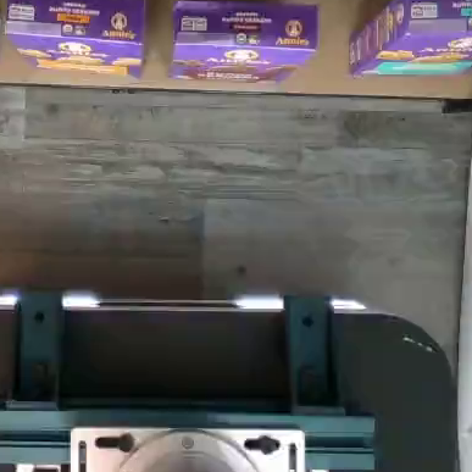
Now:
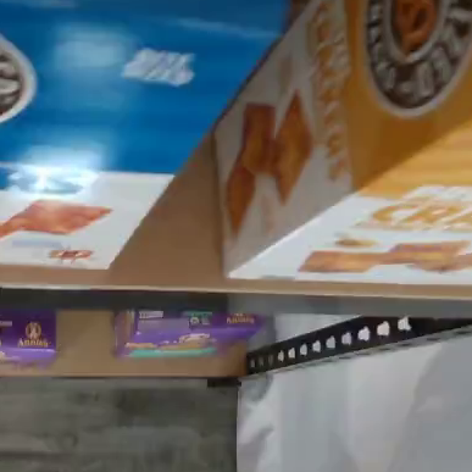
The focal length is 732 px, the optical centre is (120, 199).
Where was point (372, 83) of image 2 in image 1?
out of view
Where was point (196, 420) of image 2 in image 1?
[427, 144]
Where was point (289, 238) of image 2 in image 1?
out of view
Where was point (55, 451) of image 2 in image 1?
[277, 168]
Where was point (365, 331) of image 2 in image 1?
out of view
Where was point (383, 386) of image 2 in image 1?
out of view
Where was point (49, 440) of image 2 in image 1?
[271, 157]
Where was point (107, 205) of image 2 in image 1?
out of view
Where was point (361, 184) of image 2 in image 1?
out of view
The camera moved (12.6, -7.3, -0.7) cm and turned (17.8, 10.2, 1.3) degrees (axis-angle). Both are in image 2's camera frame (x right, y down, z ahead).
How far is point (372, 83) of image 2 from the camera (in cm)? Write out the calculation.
Match in image 1: out of view, so can't triangulate
Depth ≈ 19.9 cm
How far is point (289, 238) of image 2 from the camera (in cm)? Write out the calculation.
Match in image 1: out of view, so can't triangulate
Depth ≈ 26.1 cm
